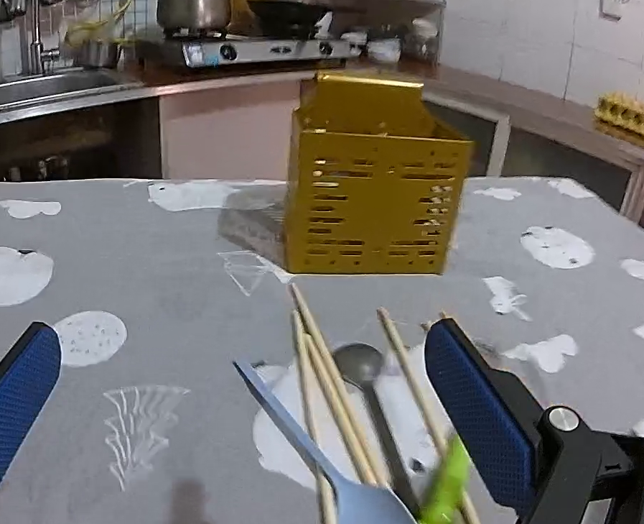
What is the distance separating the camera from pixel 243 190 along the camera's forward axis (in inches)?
19.48

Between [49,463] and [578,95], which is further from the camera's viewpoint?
[578,95]

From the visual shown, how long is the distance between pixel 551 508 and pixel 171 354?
0.276 metres

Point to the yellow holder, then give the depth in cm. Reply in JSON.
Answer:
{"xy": [373, 205], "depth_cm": 37.5}

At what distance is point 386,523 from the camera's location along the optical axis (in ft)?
0.663

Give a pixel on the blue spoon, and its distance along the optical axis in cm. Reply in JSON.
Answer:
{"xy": [378, 520], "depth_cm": 20.5}

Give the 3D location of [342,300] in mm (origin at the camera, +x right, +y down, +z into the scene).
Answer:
(18, 32, 372)

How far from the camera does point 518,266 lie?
44.6 centimetres

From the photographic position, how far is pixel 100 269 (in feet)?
1.153

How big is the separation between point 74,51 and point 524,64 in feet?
6.044

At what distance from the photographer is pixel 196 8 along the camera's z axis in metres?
1.153

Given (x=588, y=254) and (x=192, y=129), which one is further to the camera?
(x=192, y=129)

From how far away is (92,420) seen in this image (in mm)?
230

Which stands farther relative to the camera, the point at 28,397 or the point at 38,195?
the point at 38,195

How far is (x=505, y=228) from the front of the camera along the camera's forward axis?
510 mm

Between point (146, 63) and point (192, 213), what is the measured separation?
108.6 centimetres

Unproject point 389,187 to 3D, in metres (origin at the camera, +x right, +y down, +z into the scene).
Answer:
(0.058, -0.061, 0.369)

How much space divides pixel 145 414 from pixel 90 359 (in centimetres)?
6.2

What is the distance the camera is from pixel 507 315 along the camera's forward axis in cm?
37.5
